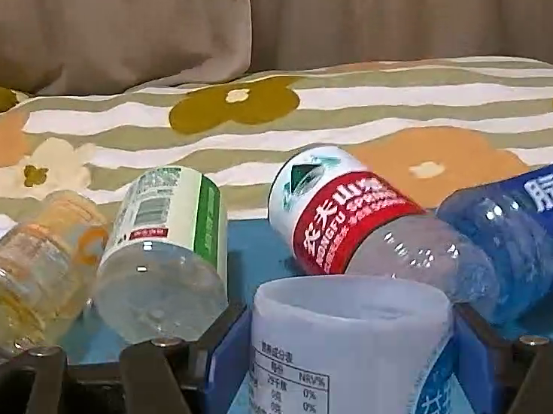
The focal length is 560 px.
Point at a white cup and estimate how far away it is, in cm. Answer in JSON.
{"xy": [351, 373], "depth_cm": 11.0}
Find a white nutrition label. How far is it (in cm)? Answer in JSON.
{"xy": [289, 397], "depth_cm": 11.4}
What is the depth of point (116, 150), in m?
0.974
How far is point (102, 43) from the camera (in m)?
1.316
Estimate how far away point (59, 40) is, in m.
1.349
